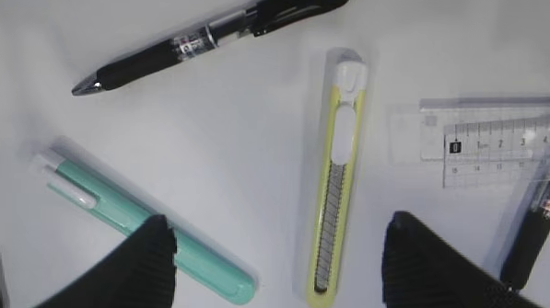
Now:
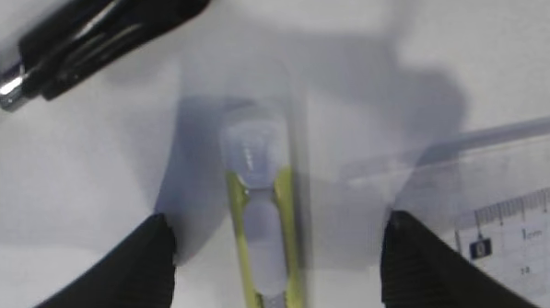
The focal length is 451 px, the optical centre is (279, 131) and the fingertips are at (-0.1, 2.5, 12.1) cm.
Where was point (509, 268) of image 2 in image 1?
[468, 164]
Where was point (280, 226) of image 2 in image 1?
[355, 125]
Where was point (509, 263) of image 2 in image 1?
[469, 161]
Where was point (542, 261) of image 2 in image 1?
[486, 164]
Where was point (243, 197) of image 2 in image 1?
[338, 102]
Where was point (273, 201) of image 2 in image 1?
[353, 109]
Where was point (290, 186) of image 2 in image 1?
[363, 101]
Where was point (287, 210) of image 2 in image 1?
[359, 115]
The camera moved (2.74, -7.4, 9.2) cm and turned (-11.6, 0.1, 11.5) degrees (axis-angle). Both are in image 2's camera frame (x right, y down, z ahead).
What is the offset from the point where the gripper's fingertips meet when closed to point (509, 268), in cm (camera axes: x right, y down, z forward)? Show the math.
In image 1: (468, 164)
Lens distortion: small
With the camera's turn undone = (468, 164) rotated by (11.6, -0.1, -11.5) degrees = (463, 34)
Parallax in y = 34 - 268 = -234 px
Pixels from centre = 34 - 131 = -97 px
Depth = (focal length * move down - pixels from centre * move ahead) / parallax = (451 * (-7.4) - (-97) * 9.2) / (-234) = (-3337.4 - (-892.4)) / (-234) = -2445 / (-234) = 10.4 cm
Right of the camera = (x - centre x) * depth / focal length = (509 - 279) * 10.4 / 451 = 5.3 cm
Down from the camera = (y - centre y) * depth / focal length = (268 - 131) * 10.4 / 451 = 3.2 cm
From the fingertips = (right, down, depth) - fingertips = (5.3, 3.2, 10.4) - (-0.1, 2.5, 12.1) = (5.4, 0.7, -1.7) cm
Would closing now pinch that exact spot? no
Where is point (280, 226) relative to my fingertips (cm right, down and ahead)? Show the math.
In image 1: (355, 125)
Lens distortion: small
With the camera's turn undone = (355, 125) rotated by (11.6, -0.1, -11.5) degrees = (344, 17)
Parallax in y = 17 - 226 = -209 px
Pixels from centre = 17 - 131 = -114 px
Depth = (focal length * move down - pixels from centre * move ahead) / parallax = (451 * (-7.4) - (-114) * 9.2) / (-209) = (-3337.4 - (-1048.8)) / (-209) = -2288.6 / (-209) = 11.0 cm
Right of the camera = (x - centre x) * depth / focal length = (280 - 279) * 11.0 / 451 = 0.0 cm
Down from the camera = (y - centre y) * depth / focal length = (226 - 131) * 11.0 / 451 = 2.3 cm
From the fingertips = (right, down, depth) - fingertips = (0.0, 2.3, 11.0) - (-0.1, 2.5, 12.1) = (0.1, -0.2, -1.1) cm
Would closing now pinch that exact spot? yes
